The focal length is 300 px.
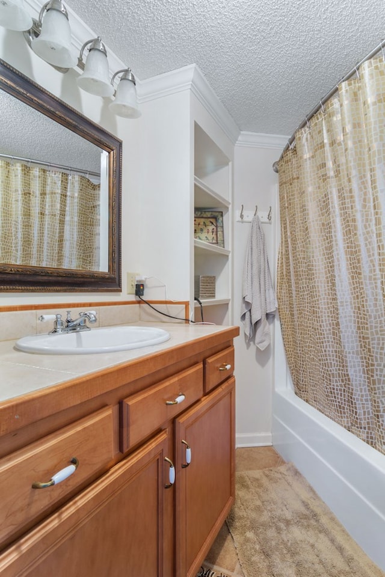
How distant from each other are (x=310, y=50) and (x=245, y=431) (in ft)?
7.77

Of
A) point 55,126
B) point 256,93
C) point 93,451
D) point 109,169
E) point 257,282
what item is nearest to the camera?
point 93,451

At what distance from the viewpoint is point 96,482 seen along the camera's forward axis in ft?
2.01

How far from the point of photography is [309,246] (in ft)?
5.74

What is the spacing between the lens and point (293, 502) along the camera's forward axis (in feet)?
5.08

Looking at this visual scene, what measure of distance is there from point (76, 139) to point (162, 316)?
94 centimetres

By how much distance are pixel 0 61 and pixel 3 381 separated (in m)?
1.07

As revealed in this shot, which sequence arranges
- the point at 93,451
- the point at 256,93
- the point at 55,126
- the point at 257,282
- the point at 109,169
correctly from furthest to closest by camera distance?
the point at 257,282
the point at 256,93
the point at 109,169
the point at 55,126
the point at 93,451

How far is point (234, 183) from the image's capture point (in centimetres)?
224

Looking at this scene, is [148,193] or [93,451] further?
[148,193]

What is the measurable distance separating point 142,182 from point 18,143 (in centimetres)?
74

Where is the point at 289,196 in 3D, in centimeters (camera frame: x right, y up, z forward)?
(65, 62, 199)

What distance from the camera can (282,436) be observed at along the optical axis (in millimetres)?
2047

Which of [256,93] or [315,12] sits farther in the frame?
[256,93]

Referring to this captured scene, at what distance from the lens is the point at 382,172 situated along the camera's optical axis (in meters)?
1.22

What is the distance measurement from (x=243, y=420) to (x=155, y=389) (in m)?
1.67

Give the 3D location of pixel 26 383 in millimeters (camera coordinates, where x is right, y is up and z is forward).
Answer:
(-298, -170, 537)

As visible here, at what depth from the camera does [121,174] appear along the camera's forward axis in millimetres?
1582

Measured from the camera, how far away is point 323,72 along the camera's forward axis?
162 cm

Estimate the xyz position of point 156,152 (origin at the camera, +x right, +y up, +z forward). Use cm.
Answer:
(-21, 78, 171)

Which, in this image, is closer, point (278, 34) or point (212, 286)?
point (278, 34)

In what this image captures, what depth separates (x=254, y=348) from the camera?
7.38ft

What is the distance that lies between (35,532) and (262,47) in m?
1.93
